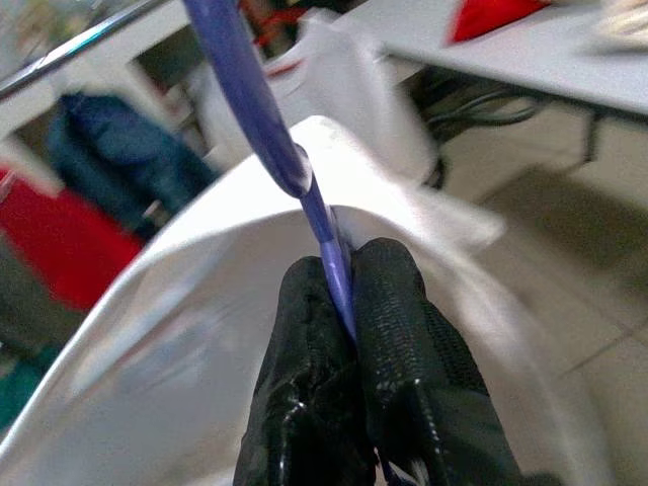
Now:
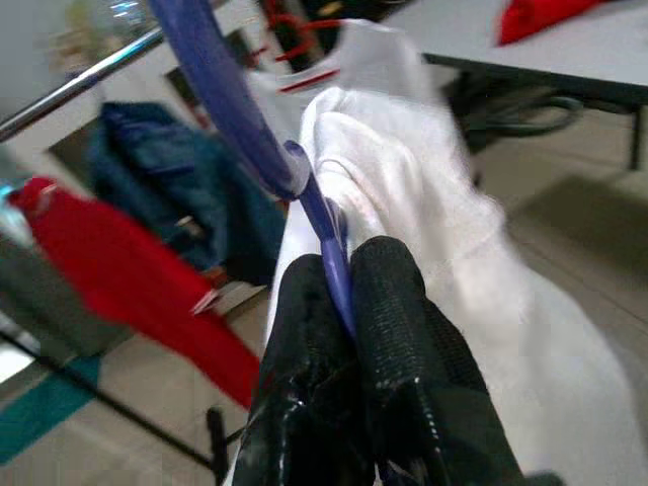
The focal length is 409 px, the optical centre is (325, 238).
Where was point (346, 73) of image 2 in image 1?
[307, 64]
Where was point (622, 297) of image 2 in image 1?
[572, 280]
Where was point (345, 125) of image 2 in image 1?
hidden
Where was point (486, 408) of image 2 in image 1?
on the gripper
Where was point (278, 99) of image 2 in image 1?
hidden
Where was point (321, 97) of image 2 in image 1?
hidden
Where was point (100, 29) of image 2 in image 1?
[61, 10]
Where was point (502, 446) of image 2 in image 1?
on the gripper
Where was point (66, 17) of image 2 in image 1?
out of view
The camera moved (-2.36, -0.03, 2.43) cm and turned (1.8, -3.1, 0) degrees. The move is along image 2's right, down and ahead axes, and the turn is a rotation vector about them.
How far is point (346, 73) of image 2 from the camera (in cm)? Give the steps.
In image 1: (307, 64)
Lens distortion: small
Corrected for the turn = (307, 64) rotated by (-1.8, 3.1, 0) degrees = (329, 79)
Shift in x = 329 − 346 = -17 px
Pixels from centre = 329 − 325 = 4 px
Depth = (focal length × move right − pixels from centre × move ahead) ÷ shift = (409 × (-2.36) − 4 × 2.43) ÷ (-17) = (-965.24 − 9.72) ÷ (-17) = -974.96 ÷ (-17) = 57.4 cm
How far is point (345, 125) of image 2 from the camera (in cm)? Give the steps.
In image 1: hidden, so can't triangulate
Estimated depth ≈ 15.6 cm
